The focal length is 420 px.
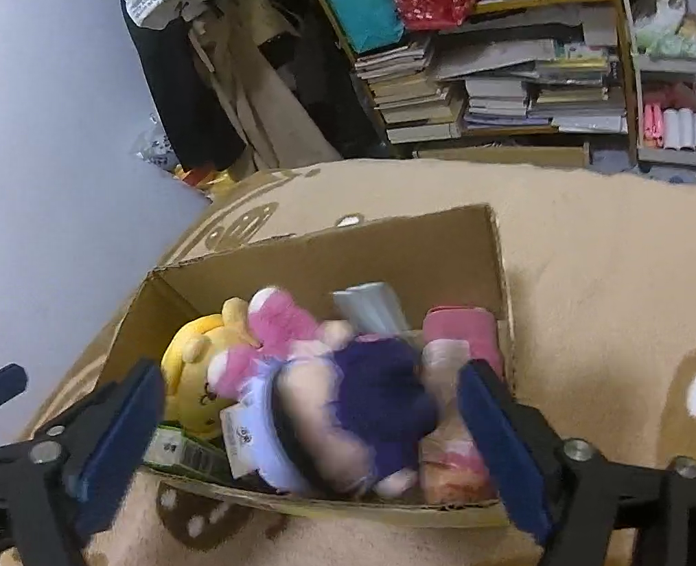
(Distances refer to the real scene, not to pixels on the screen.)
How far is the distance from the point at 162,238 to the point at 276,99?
59.4 centimetres

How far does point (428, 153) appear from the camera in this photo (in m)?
1.141

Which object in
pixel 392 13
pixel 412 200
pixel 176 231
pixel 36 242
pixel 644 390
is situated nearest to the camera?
pixel 644 390

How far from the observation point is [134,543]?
0.894ft

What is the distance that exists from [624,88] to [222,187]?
1.126m

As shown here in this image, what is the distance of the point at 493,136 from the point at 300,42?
585 mm

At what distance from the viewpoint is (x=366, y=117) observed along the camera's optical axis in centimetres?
114.9

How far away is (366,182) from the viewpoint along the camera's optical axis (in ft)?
1.580

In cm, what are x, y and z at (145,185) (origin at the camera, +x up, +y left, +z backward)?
(29.8, 63.0, -119.1)

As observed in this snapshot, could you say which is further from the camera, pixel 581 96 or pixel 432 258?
pixel 581 96

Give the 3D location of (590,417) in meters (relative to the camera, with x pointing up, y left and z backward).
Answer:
(-0.084, -0.149, -0.219)

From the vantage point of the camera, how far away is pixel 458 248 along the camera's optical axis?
231mm

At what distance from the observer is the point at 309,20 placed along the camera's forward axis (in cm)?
102.0

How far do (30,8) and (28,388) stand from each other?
1.151m

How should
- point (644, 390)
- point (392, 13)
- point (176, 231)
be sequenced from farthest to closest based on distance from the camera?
point (176, 231)
point (392, 13)
point (644, 390)

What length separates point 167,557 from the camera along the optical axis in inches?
10.16

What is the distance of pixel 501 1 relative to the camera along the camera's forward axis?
0.721 m

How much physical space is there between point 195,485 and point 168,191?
1254mm

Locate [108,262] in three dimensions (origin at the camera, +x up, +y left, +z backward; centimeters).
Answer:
(5.2, 73.5, -115.7)

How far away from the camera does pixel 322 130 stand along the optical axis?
3.743 ft

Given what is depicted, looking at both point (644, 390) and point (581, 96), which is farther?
point (581, 96)

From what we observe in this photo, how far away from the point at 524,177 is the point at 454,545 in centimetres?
32.7

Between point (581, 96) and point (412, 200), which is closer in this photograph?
point (412, 200)
